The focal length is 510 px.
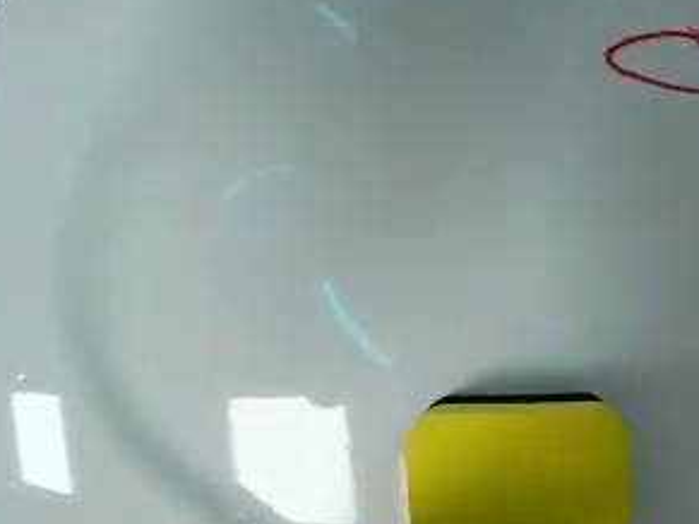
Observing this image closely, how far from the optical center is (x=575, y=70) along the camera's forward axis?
0.421 feet

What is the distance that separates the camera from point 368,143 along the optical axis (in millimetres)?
143

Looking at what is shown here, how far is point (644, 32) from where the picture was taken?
0.124 m

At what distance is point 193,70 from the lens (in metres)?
0.169

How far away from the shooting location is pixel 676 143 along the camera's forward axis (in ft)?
0.382

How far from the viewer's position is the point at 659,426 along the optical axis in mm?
107

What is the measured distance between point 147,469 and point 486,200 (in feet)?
0.450

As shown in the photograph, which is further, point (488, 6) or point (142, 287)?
point (142, 287)

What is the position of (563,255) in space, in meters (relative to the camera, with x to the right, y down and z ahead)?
(0.054, -0.002, 0.122)

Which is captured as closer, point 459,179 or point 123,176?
point 459,179

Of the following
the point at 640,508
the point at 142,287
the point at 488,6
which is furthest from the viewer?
the point at 142,287

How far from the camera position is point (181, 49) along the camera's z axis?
0.173 metres

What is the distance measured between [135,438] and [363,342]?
8.9 centimetres

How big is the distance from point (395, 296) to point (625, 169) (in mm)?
71

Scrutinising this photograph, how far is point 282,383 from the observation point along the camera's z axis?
14.0cm

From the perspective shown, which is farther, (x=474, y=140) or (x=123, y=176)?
(x=123, y=176)

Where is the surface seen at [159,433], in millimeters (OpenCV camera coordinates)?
(-65, 52, 152)

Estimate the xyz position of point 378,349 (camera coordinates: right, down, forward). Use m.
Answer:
(0.007, 0.023, 0.133)

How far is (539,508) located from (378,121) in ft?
0.359

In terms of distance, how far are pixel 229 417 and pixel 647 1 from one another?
180 mm

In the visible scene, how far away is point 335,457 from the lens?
13.3 centimetres

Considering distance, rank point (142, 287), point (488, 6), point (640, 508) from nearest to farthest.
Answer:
1. point (640, 508)
2. point (488, 6)
3. point (142, 287)

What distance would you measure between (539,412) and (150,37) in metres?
0.193
